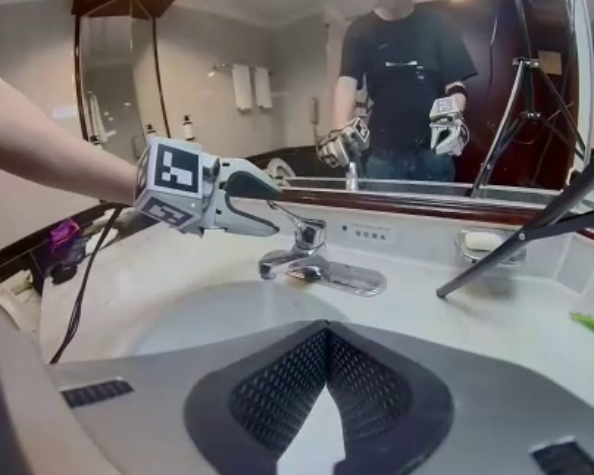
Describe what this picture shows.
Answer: A person wearing a gripper device on the hand reaches toward a tap at a bathroom sink, with a large mirror behind it reflecting the person and the room.
What's the distance to the faucet seen at (308, 255) from the camera position? (in meters)
Answer: 0.378 meters
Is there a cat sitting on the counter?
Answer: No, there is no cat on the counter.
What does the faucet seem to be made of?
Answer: It seems to be made of shiny chrome-like metal.
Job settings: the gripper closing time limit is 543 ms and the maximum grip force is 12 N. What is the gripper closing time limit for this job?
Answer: The gripper closing time limit is 543 ms.
Let me know the depth of the surface at (291, 256). (in meters)
Answer: 0.371 meters
Estimate how far from the lens the surface at (233, 118) is. (in meters)
Answer: 1.579 meters
